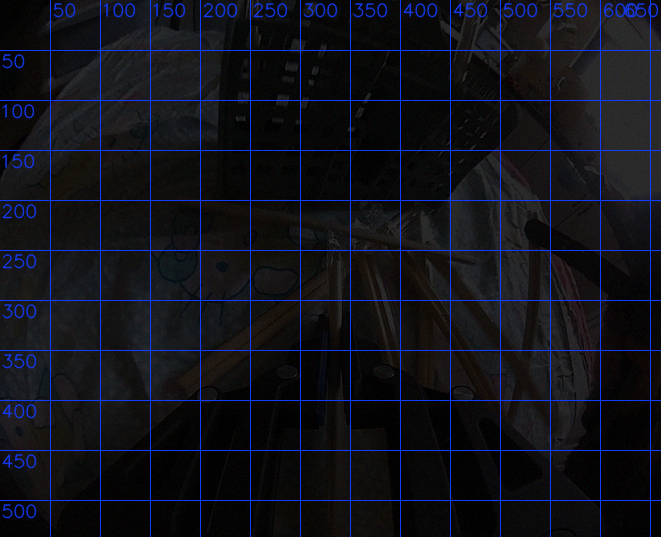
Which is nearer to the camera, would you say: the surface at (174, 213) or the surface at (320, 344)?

The surface at (320, 344) sits closer.

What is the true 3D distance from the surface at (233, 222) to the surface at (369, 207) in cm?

It's about 9.2 cm.

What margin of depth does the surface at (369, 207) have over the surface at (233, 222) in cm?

That's about 4.0 cm.

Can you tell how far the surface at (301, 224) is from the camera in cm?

Estimated at 14.0 cm.

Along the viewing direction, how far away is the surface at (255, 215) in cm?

It's roughly 13.4 cm from the lens.

